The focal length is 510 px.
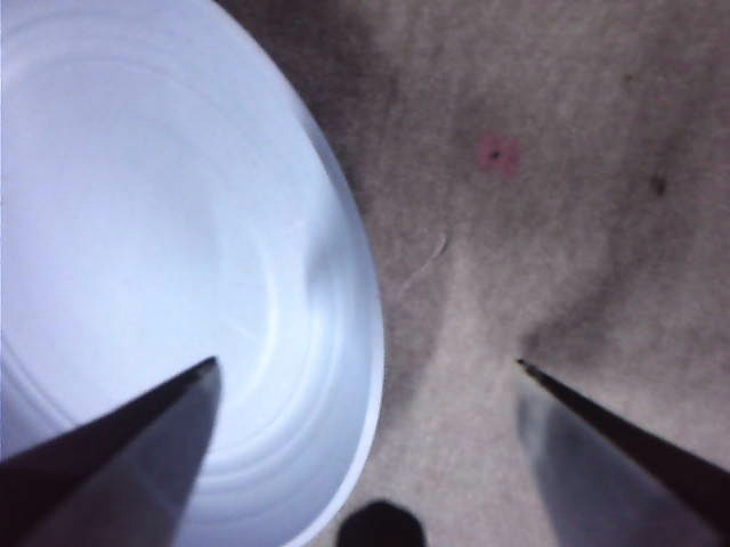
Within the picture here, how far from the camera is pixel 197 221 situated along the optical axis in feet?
0.534

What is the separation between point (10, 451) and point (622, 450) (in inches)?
9.42

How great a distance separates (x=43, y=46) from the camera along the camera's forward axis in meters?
0.162

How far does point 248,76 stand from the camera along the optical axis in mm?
140

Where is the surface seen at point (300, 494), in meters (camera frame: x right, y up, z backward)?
(-0.023, -0.070, -0.163)

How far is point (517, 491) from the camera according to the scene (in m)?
0.156

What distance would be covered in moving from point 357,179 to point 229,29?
0.051m

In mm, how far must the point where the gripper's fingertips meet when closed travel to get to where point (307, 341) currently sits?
35

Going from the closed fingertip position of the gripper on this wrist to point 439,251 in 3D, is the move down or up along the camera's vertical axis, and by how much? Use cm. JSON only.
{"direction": "up", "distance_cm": 3.2}

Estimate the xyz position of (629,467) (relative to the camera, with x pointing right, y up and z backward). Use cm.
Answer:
(4.2, -3.3, -8.6)

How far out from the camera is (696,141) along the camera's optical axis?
115mm

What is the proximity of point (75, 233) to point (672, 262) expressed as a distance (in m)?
0.185

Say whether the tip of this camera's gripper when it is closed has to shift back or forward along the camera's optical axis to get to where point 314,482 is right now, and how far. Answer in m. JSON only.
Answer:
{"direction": "forward", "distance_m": 0.026}

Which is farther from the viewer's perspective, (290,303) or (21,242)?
(21,242)

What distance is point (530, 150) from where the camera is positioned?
127 millimetres

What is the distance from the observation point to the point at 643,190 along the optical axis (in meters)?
0.121

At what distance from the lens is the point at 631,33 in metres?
0.113

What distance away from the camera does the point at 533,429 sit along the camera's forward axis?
119 mm

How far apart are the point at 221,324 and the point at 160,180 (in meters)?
0.050

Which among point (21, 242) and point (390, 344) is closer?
point (390, 344)

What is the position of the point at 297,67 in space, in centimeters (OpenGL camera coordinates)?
(-2.1, 5.5, -14.0)

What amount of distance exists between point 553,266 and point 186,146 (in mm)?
111

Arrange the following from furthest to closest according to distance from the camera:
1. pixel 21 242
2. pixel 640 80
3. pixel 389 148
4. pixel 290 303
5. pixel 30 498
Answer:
pixel 21 242
pixel 290 303
pixel 389 148
pixel 640 80
pixel 30 498

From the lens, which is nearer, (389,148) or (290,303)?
(389,148)

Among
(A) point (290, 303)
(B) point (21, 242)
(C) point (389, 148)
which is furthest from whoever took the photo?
(B) point (21, 242)

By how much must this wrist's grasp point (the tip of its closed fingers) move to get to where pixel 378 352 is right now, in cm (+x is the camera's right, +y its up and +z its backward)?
(0.1, 0.4, -0.2)

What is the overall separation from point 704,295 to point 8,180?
0.729ft
